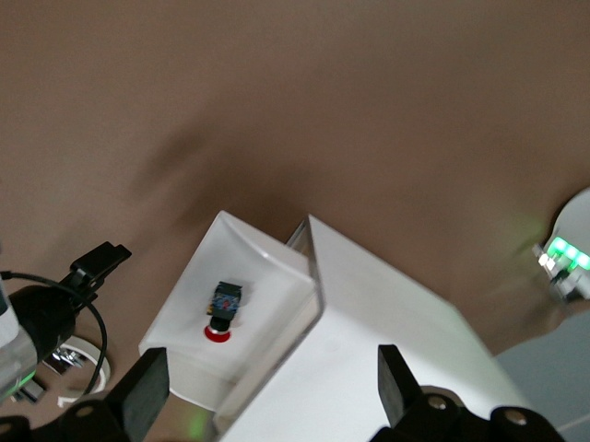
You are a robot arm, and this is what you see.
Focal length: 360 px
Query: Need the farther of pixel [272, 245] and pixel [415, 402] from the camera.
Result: Pixel [272, 245].
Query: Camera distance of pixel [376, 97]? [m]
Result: Approx. 0.553 m.
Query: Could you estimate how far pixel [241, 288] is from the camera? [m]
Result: Approx. 0.524 m.
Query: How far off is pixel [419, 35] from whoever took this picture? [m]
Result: Approx. 0.519 m.
